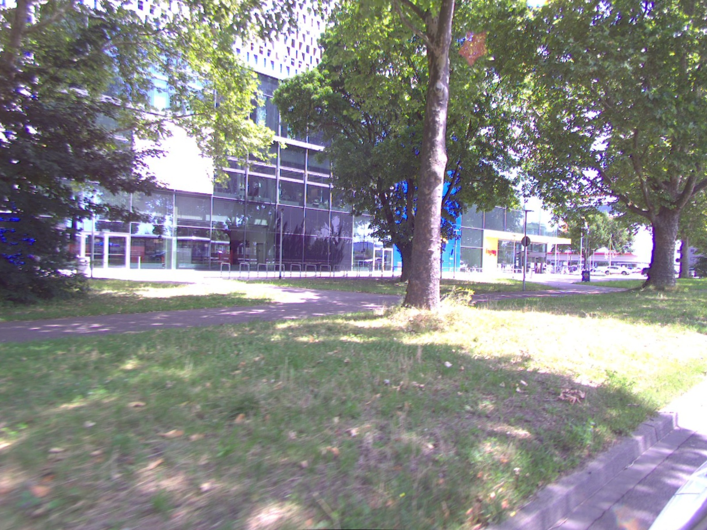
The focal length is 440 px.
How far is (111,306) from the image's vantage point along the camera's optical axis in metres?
12.6

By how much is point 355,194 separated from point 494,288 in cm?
1019

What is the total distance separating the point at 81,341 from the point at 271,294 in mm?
10264

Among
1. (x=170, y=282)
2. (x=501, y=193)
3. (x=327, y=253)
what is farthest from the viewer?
(x=327, y=253)

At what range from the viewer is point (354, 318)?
8943 mm

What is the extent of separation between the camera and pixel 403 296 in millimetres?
9076

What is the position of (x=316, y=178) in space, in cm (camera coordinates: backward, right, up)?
(-4278, -359, 818)

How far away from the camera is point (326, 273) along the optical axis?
33895 millimetres

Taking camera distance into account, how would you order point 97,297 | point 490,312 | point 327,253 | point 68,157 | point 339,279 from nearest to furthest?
point 490,312, point 68,157, point 97,297, point 339,279, point 327,253

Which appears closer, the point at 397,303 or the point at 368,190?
the point at 397,303

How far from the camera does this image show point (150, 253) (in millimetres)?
63282

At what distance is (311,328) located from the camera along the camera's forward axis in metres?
7.68

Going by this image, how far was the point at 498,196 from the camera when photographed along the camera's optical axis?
34.2 meters

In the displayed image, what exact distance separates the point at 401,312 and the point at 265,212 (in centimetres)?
3431

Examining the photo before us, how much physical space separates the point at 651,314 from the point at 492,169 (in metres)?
24.1

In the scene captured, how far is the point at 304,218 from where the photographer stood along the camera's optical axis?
36668mm

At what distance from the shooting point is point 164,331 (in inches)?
303

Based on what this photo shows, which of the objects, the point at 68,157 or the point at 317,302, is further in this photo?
the point at 317,302

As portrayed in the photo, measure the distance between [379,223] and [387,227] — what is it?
0.55 meters

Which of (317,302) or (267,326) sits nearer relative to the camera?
(267,326)

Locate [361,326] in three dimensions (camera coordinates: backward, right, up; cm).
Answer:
(-772, 14, -104)

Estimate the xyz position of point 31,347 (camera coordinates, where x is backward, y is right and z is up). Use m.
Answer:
(-5.98, -4.39, -1.09)

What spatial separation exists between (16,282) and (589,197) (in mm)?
32100
